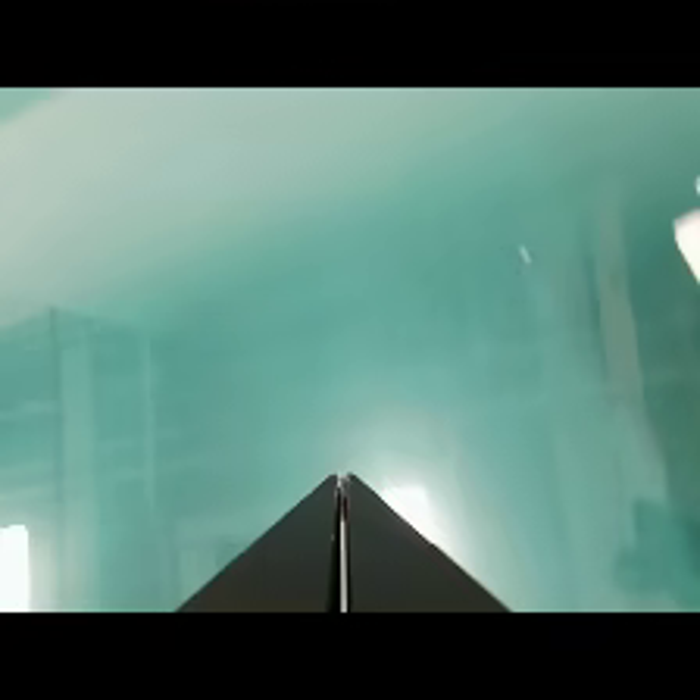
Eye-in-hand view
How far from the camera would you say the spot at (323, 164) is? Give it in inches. 18.5 in.
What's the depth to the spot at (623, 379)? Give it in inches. 14.7 in.
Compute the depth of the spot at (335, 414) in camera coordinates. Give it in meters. 0.449 m.
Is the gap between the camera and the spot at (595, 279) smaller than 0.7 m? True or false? True.
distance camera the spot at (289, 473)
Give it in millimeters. 459 mm.
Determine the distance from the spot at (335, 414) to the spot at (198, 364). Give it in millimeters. 116 mm.
